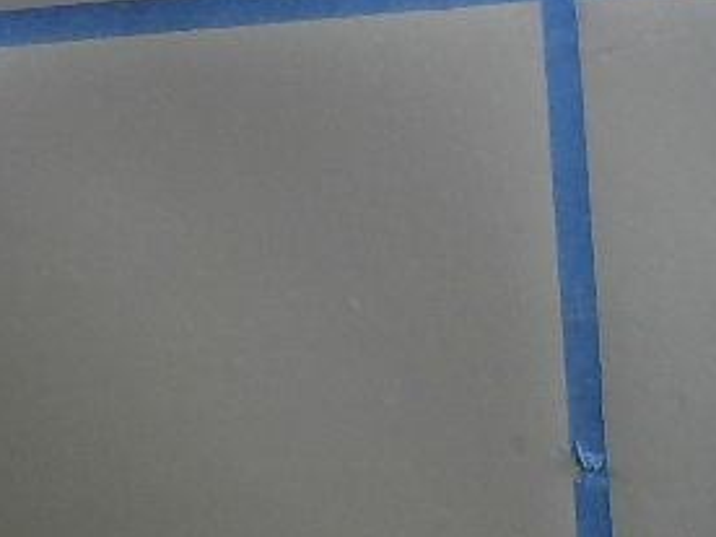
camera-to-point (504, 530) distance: 33.8cm
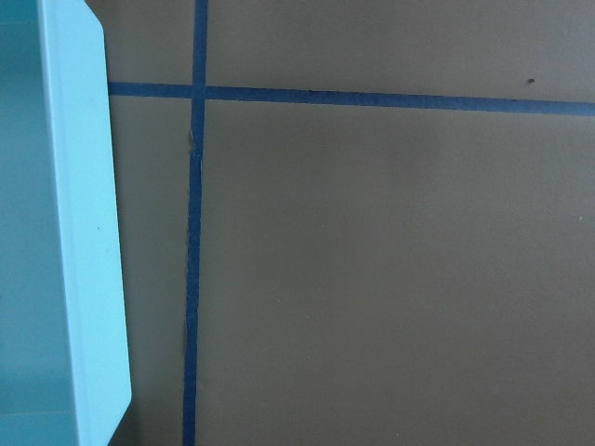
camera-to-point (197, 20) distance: 32.8cm
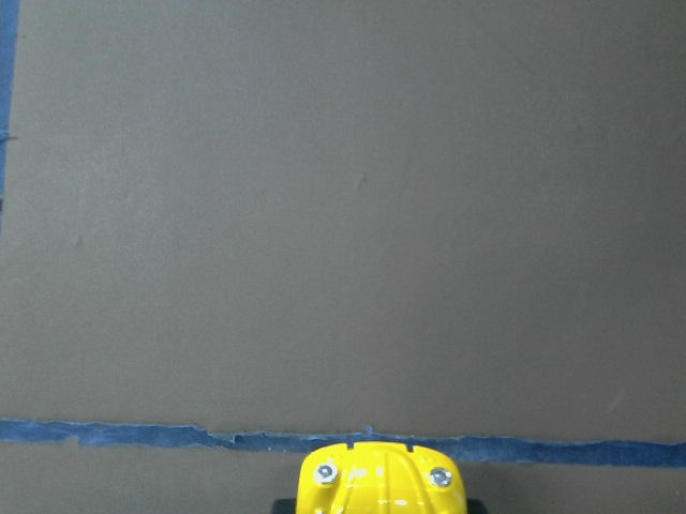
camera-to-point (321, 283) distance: 21.2cm
